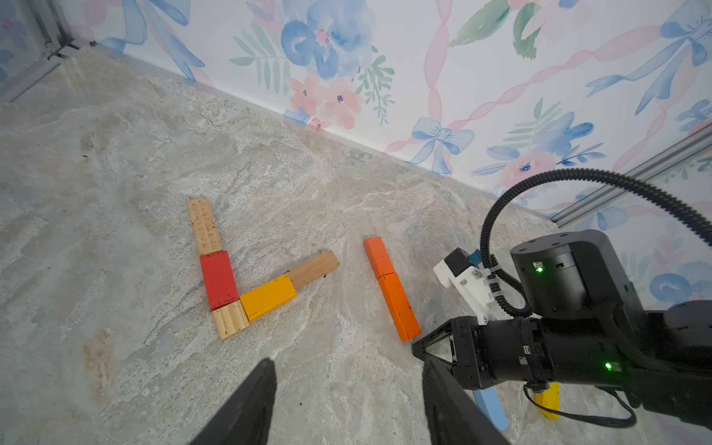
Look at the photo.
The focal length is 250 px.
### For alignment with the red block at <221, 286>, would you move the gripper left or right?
left

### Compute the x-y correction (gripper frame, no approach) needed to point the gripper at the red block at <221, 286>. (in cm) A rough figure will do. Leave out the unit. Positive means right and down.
[-15, 9]

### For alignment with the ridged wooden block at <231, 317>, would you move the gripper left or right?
left

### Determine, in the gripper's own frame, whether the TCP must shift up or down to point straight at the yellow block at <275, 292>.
down

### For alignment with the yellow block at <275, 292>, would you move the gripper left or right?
left

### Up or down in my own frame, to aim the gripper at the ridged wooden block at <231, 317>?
down

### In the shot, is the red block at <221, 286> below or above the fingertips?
above

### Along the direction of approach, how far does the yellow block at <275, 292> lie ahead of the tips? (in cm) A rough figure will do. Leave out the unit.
17

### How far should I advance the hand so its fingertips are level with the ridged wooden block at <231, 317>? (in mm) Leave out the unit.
136

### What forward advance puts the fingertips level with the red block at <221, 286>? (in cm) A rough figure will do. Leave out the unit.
16

